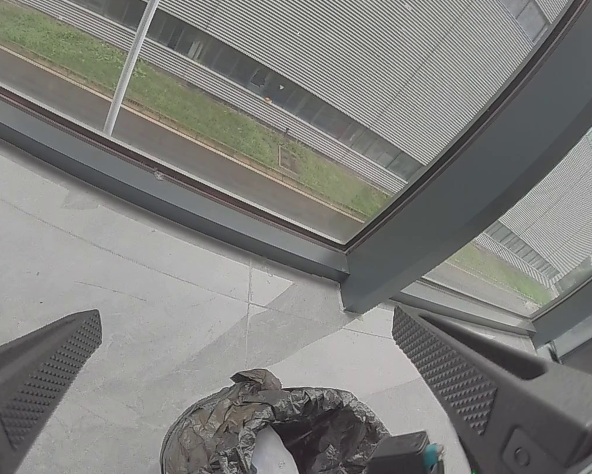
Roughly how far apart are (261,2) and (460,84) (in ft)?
1.30

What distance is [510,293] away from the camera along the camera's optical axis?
1.22m

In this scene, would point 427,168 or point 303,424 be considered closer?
point 303,424

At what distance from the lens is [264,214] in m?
0.69

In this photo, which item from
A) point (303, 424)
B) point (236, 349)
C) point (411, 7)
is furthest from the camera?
point (236, 349)

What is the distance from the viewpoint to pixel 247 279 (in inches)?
24.49

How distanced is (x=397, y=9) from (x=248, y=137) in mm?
349

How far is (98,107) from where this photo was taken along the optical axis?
0.46 meters

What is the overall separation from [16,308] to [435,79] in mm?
774

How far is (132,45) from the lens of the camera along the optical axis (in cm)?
38.6

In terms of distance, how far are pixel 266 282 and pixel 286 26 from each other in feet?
1.61

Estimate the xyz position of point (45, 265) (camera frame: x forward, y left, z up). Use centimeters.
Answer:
(37.5, 37.3, -6.4)

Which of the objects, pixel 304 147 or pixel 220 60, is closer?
pixel 220 60

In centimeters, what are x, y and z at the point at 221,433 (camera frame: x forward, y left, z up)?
(23.3, 5.4, -16.4)

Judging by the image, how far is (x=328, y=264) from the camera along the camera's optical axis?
736 mm

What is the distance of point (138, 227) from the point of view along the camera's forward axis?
0.52 m

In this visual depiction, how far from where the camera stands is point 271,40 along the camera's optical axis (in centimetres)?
41.7

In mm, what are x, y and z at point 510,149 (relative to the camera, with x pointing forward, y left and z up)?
(490, -396, 135)

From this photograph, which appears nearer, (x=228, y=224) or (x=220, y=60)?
(x=220, y=60)

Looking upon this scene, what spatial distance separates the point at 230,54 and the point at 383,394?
0.77 metres

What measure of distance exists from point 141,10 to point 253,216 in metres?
0.46

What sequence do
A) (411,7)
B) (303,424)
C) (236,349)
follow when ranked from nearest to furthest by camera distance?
1. (303,424)
2. (411,7)
3. (236,349)

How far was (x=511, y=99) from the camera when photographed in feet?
1.63
